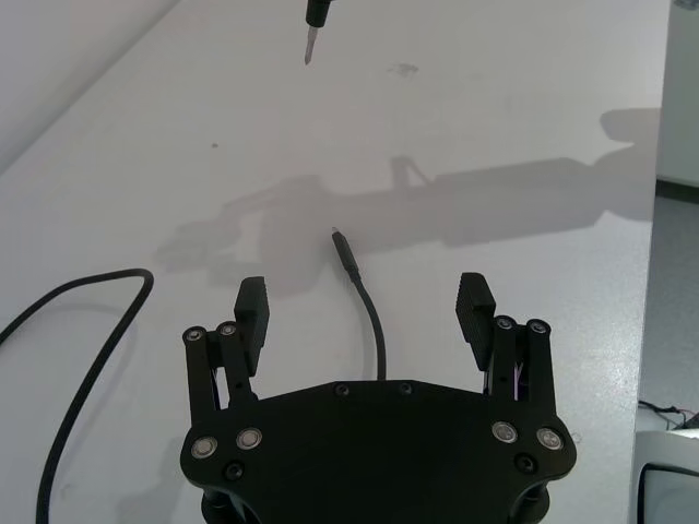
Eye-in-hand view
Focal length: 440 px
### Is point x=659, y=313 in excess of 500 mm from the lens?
yes

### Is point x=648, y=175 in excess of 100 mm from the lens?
yes

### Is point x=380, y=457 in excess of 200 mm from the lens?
no

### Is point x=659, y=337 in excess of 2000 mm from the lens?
no

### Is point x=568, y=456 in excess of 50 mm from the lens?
yes

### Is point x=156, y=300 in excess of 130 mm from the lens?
yes

